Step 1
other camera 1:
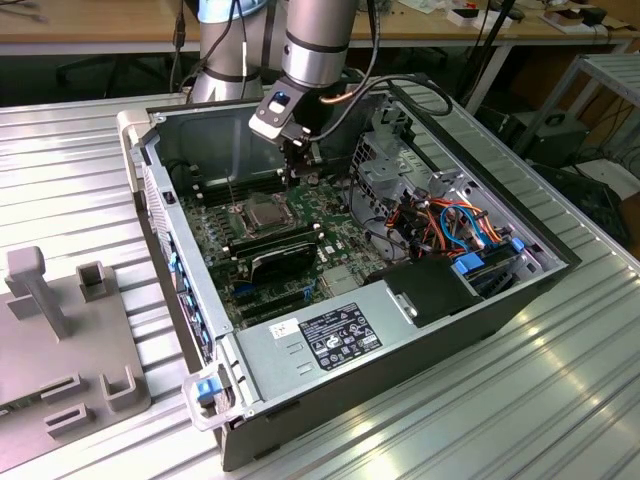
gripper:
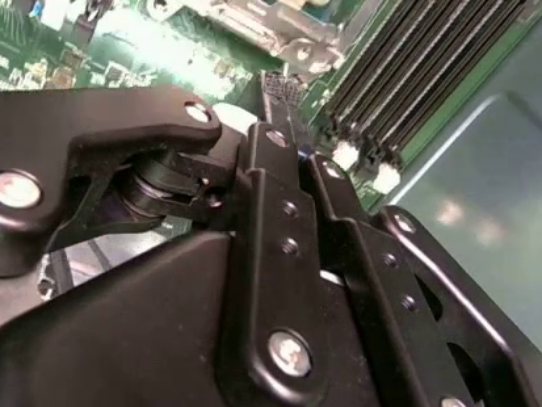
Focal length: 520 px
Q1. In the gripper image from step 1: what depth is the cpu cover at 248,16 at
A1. 17.7 cm

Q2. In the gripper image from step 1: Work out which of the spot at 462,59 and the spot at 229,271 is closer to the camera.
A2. the spot at 229,271

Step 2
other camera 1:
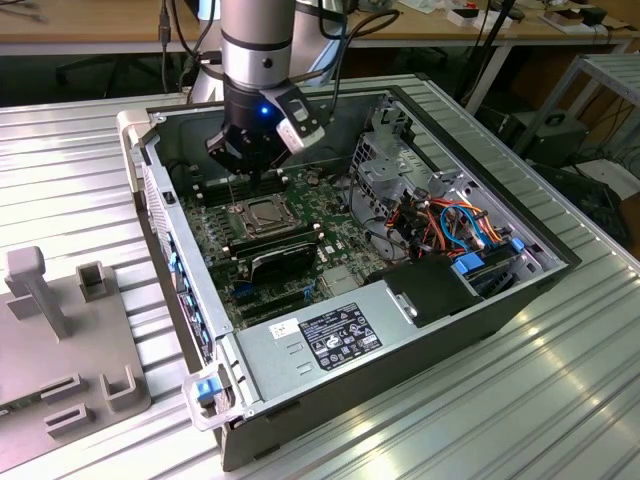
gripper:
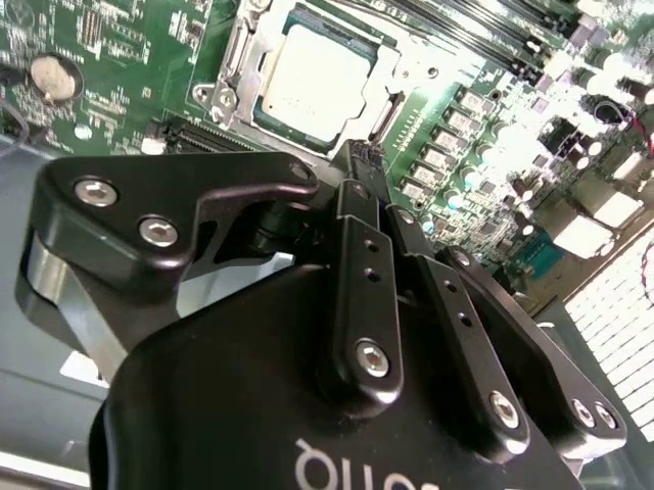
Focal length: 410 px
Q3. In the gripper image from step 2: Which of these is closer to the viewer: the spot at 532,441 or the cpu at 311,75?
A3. the spot at 532,441

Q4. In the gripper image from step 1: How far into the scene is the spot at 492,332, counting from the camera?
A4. 10.8 cm

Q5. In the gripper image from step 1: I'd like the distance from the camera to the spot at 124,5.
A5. 17.9 cm

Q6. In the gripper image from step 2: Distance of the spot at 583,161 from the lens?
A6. 19.3 cm

